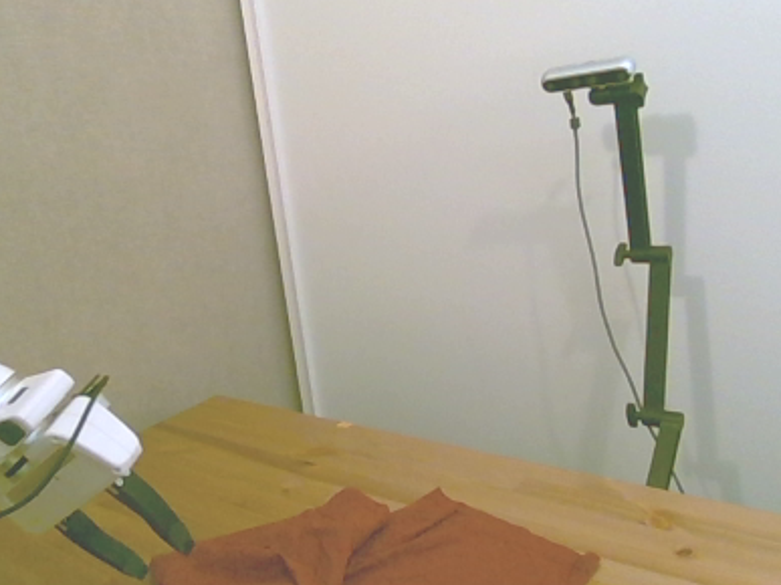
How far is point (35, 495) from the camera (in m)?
0.737
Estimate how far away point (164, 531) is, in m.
0.719
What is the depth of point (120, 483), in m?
0.698
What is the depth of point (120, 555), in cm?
77.9
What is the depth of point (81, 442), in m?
0.659
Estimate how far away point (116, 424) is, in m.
0.684
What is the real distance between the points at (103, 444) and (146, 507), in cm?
8.3
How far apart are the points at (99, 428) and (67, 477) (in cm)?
6.7
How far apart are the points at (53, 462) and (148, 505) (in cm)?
9.1
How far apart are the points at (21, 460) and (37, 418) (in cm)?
6.9
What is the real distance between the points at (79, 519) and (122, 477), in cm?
10.6
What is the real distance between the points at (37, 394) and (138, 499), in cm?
13.0
